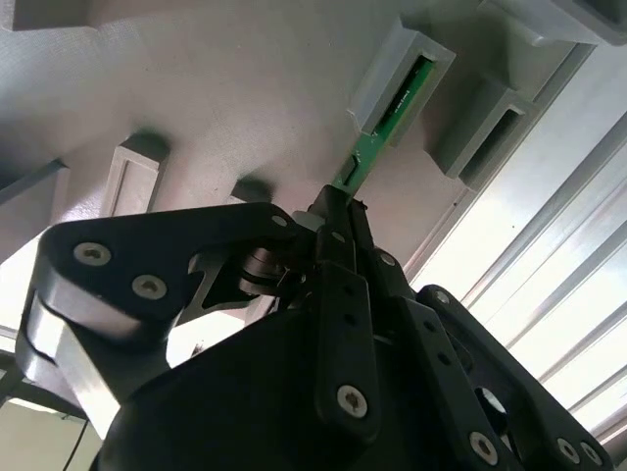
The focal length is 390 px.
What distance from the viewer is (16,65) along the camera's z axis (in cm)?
14.6

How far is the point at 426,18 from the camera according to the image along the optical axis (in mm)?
137

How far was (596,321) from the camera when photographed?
21.5cm

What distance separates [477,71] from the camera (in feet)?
0.476

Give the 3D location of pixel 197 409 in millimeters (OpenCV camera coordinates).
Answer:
(-18, 28, 61)

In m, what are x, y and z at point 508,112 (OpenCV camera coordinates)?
(0.069, -0.042, 0.134)

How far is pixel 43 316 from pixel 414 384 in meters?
0.075

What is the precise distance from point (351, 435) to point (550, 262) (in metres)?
0.178

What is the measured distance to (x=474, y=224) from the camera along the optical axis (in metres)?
0.185

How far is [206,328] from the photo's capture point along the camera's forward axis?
0.741ft

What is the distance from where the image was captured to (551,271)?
0.198 m

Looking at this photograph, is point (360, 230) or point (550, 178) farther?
point (550, 178)

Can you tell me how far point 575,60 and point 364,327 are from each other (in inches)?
5.49

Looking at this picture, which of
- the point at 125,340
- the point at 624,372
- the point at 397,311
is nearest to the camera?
the point at 125,340

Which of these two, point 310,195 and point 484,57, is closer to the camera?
point 484,57

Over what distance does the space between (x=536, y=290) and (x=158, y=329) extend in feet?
0.655

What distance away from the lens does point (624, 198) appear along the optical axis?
6.94 inches

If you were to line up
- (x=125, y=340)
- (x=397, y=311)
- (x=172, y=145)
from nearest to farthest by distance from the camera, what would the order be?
(x=125, y=340), (x=397, y=311), (x=172, y=145)

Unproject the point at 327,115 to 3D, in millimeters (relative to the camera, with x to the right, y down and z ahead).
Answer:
(6, -47, 154)

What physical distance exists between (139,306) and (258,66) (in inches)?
4.22

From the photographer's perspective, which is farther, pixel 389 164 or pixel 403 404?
pixel 389 164

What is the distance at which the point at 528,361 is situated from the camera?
233 mm

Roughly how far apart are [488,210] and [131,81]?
6.41 inches
